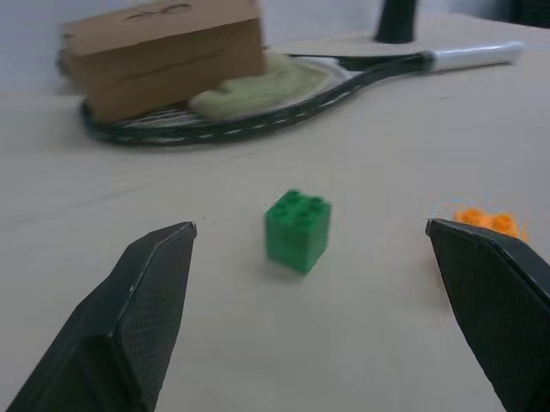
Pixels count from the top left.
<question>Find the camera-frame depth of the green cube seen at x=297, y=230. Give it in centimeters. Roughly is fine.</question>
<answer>That's 19 cm.</answer>
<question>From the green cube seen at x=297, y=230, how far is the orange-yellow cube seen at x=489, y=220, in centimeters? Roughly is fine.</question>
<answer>They're about 11 cm apart.</answer>
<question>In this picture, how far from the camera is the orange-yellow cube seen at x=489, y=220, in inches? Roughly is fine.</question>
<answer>About 7 in from the camera.</answer>
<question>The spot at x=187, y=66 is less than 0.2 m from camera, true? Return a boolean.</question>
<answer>false</answer>
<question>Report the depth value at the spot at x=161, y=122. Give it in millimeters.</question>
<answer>About 379 mm from the camera.</answer>
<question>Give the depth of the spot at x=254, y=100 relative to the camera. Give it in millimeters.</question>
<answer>351 mm or so.</answer>
